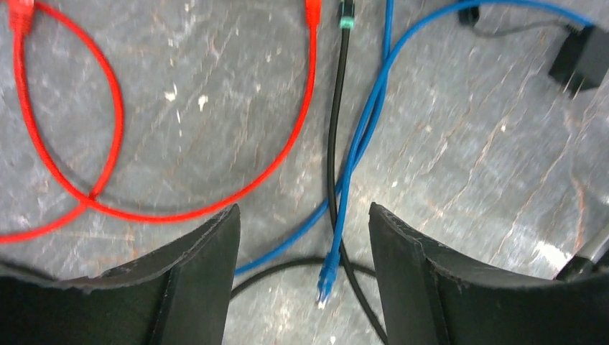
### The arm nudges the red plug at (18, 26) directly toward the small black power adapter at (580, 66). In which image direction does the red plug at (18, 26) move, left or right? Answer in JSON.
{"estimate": "right"}

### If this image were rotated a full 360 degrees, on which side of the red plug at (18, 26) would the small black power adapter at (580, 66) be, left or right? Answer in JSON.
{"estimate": "right"}

